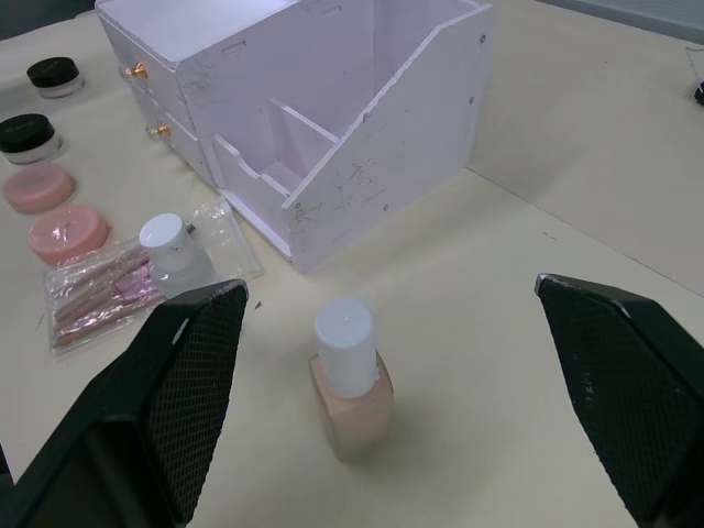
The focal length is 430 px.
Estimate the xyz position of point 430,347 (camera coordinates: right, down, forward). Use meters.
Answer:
(0.049, 0.054, 0.271)

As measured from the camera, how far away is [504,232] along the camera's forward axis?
0.331 meters

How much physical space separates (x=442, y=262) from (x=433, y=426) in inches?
4.79

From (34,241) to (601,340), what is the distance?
386mm

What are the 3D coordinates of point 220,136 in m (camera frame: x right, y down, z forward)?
(-0.099, -0.092, 0.322)

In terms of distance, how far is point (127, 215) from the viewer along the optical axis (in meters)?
0.361

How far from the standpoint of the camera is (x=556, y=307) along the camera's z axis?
3.75 inches

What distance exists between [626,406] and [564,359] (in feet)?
0.070

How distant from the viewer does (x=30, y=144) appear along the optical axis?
1.332 feet

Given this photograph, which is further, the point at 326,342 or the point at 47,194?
the point at 47,194

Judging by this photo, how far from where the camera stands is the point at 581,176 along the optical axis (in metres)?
0.361

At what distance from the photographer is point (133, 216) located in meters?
0.359

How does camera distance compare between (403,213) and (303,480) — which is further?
(403,213)

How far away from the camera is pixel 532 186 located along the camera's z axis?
359 mm

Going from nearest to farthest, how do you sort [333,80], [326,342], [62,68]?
[326,342], [333,80], [62,68]

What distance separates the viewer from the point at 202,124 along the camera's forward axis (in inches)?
12.54

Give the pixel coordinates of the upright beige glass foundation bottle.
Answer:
[350,378]

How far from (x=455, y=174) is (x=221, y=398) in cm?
33.3
